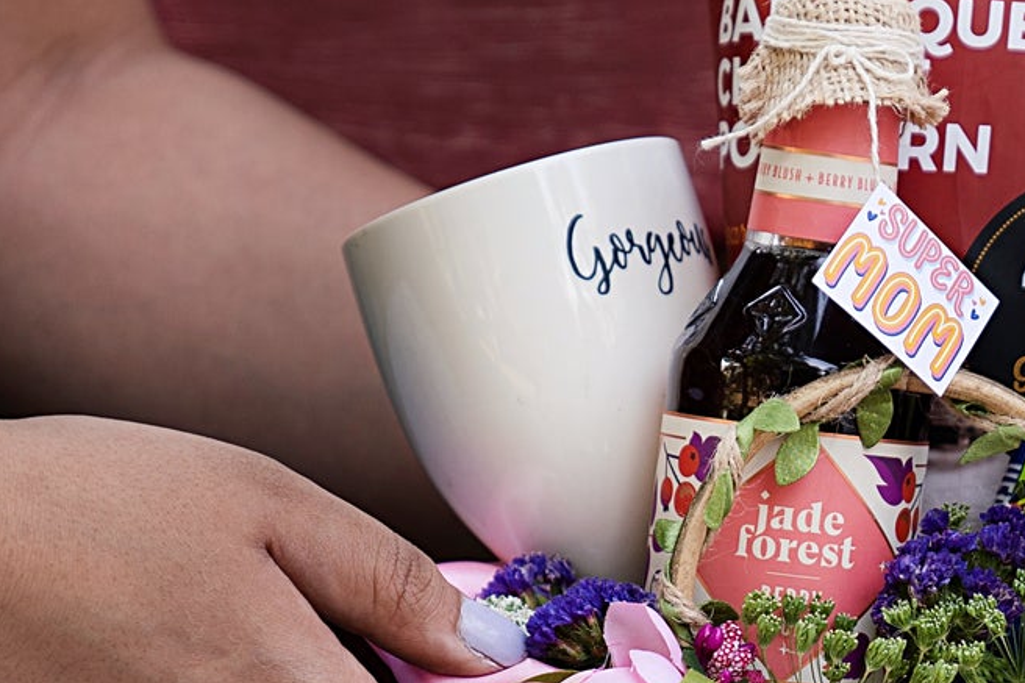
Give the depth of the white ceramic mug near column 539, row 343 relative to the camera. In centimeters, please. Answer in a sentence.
The white ceramic mug near column 539, row 343 is at a depth of 74.0 cm.
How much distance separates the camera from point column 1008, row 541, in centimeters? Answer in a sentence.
Looking through the camera, point column 1008, row 541 is about 71.1 cm away.
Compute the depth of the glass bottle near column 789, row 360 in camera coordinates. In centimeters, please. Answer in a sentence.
The distance between the lens and the glass bottle near column 789, row 360 is 72.3 cm.
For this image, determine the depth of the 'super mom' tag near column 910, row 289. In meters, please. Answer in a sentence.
The 'super mom' tag near column 910, row 289 sits 0.706 m from the camera.
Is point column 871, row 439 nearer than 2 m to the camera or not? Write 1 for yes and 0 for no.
1
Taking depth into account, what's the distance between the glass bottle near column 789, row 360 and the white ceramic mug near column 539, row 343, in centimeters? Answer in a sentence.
A string stretched from the glass bottle near column 789, row 360 to the white ceramic mug near column 539, row 343 would measure 6.3 cm.
